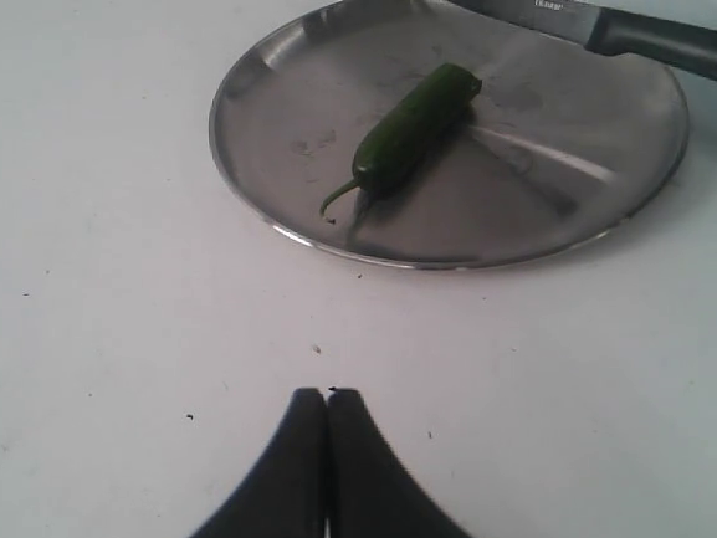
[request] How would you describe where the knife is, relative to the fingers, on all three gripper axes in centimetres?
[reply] Right: 14.9 cm, up: 7.5 cm, forward: 24.2 cm
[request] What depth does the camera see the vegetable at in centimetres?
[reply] 32.1 cm
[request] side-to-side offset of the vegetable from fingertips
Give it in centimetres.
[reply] Right: 3.9 cm
